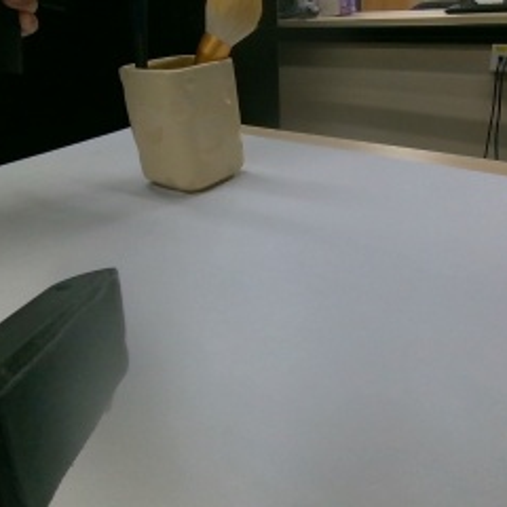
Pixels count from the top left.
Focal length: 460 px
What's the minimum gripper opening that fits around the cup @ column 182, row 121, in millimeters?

97 mm

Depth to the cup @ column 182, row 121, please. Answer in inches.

15.1 in

